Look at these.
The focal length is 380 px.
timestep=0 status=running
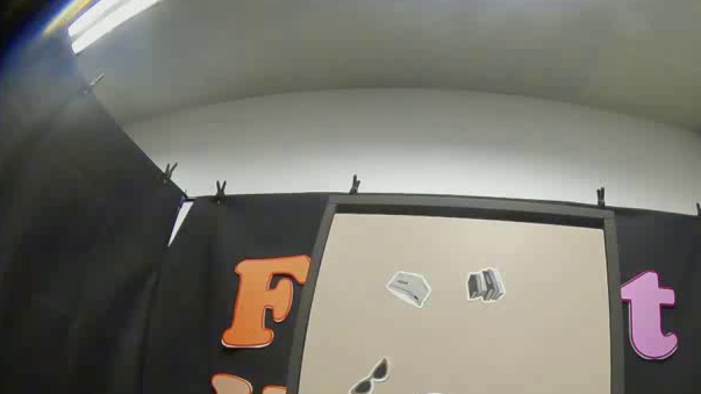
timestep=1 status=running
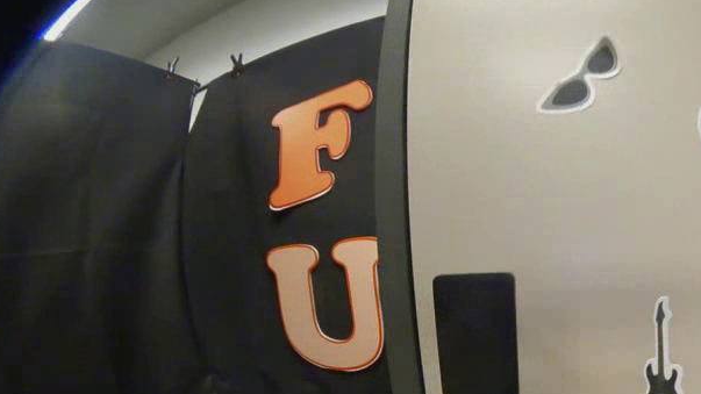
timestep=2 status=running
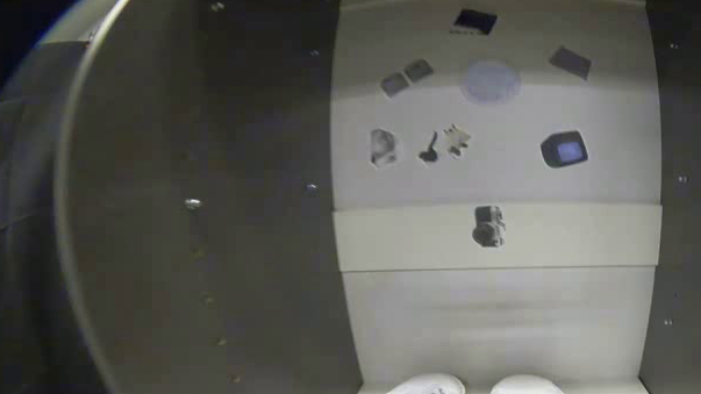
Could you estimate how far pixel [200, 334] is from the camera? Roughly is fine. ~19cm
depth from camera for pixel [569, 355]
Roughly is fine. ~30cm
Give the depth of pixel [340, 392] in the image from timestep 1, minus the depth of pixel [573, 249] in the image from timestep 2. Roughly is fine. 45cm
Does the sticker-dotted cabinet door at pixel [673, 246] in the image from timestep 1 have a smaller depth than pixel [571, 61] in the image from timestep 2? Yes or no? yes
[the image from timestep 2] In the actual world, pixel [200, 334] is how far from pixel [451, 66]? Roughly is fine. ~34cm
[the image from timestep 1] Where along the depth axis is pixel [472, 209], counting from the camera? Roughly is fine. ~18cm
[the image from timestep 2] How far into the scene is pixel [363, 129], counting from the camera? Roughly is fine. ~39cm
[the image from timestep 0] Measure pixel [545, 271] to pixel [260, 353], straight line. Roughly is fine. ~84cm
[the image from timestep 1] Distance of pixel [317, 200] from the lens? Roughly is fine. ~84cm
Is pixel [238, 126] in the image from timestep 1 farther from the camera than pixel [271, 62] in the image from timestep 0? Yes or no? no
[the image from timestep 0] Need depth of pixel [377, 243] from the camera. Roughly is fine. ~49cm
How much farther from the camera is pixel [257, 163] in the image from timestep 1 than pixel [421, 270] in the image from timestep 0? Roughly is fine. 50cm
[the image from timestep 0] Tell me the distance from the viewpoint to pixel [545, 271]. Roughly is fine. ~40cm
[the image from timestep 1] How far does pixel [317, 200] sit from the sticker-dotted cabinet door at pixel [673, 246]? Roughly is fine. ~74cm
